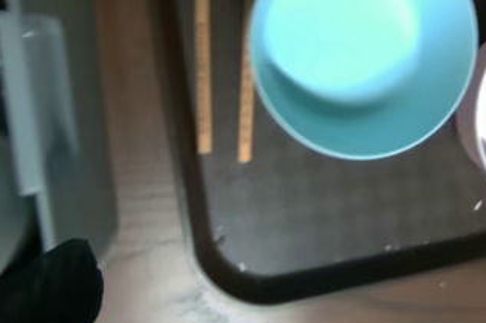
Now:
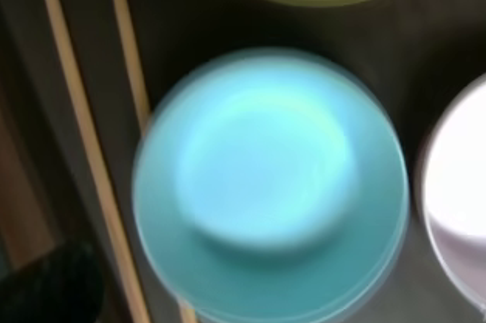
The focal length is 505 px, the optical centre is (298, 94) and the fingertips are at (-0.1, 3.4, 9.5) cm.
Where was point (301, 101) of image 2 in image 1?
out of view
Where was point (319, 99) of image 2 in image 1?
out of view
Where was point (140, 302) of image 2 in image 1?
[207, 111]
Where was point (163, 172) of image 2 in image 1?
[266, 5]
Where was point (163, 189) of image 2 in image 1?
[260, 21]
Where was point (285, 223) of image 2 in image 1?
[345, 83]
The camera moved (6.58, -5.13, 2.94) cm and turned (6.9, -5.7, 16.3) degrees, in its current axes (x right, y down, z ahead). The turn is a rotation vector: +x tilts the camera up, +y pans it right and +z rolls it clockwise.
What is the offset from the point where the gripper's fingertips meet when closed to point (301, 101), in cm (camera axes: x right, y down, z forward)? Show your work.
In image 1: out of view, so can't triangulate
Depth by eye ~ 25.7 cm
Right of the camera = (x - centre x) * depth / focal length = (301 - 298) * 25.7 / 505 = 0.2 cm
Down from the camera = (y - centre y) * depth / focal length = (101 - 94) * 25.7 / 505 = 0.4 cm
Offset = (right, down, depth) - fingertips = (0.2, 0.4, 25.7) - (-0.1, 3.4, 9.5) = (0.3, -3.0, 16.2) cm
Between the fingers? no
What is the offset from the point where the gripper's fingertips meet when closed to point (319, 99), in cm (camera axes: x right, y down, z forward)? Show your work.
In image 1: out of view, so can't triangulate
Depth by eye ~ 25.0 cm
Right of the camera = (x - centre x) * depth / focal length = (319 - 298) * 25.0 / 505 = 1.0 cm
Down from the camera = (y - centre y) * depth / focal length = (99 - 94) * 25.0 / 505 = 0.2 cm
Offset = (right, down, depth) - fingertips = (1.0, 0.2, 25.0) - (-0.1, 3.4, 9.5) = (1.1, -3.2, 15.5) cm
Between the fingers? no
